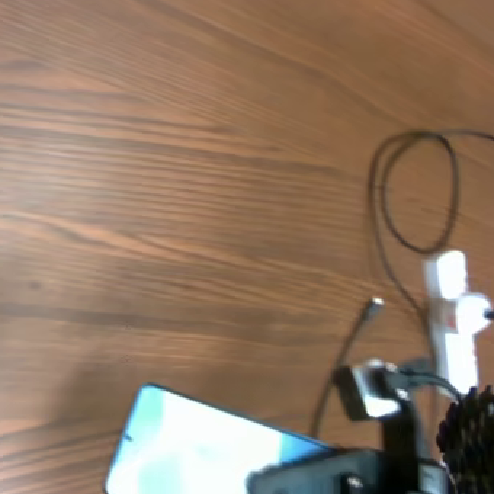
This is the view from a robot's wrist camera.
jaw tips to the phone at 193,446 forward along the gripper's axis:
151 mm
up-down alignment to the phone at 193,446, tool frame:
173 mm down
